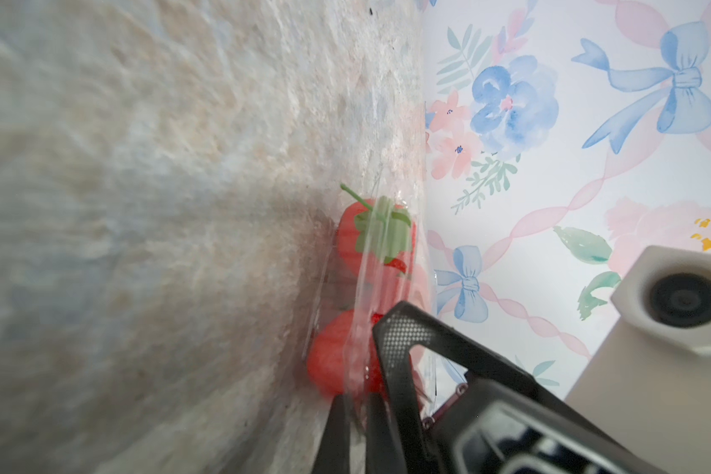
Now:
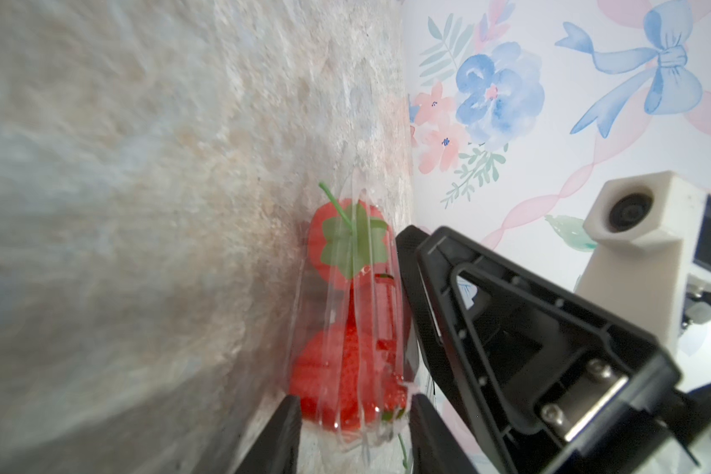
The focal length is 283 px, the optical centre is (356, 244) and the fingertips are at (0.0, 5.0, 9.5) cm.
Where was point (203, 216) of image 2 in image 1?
[269, 218]
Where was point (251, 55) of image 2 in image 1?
[305, 77]
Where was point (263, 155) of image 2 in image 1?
[311, 165]
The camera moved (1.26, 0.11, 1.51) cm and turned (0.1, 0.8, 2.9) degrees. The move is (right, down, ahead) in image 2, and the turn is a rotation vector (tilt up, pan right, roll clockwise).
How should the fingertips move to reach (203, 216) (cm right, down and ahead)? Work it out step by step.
In image 1: (269, 218)
Lens distortion: small
With the camera's turn undone = (269, 218) rotated by (-0.1, -0.8, -2.9) degrees = (263, 223)
Parallax in x = 263 - 203 = 60 px
Pixels from centre = 263 - 356 = -93 px
Depth = (focal length * move right - pixels from centre * move ahead) / parallax = (283 * 1.26 - (-93) * 1.51) / 60 = (356.58 - (-140.43)) / 60 = 497.01 / 60 = 8.3 cm
Right of the camera = (x - centre x) * depth / focal length = (203 - 356) * 8.3 / 283 = -4.5 cm
Down from the camera = (y - centre y) * depth / focal length = (216 - 244) * 8.3 / 283 = -0.8 cm
From the fingertips = (right, down, depth) - fingertips = (-4.5, -0.8, 8.3) - (0.0, 5.0, 9.5) = (-4.5, -5.8, -1.2) cm
Between the fingers? no
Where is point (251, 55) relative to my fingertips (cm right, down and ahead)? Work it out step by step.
In image 1: (305, 77)
Lens distortion: small
With the camera's turn undone = (305, 77) rotated by (-0.1, -0.8, -2.9) degrees = (293, 80)
Parallax in x = 293 - 251 = 42 px
Pixels from centre = 293 - 356 = -63 px
Depth = (focal length * move right - pixels from centre * move ahead) / parallax = (283 * 1.26 - (-63) * 1.51) / 42 = (356.58 - (-95.13)) / 42 = 451.71 / 42 = 10.8 cm
Right of the camera ≈ -4.0 cm
Down from the camera ≈ -6.8 cm
From the fingertips = (right, down, depth) - fingertips = (-4.0, -6.8, 10.8) - (0.0, 5.0, 9.5) = (-4.0, -11.8, 1.3) cm
Between the fingers? no
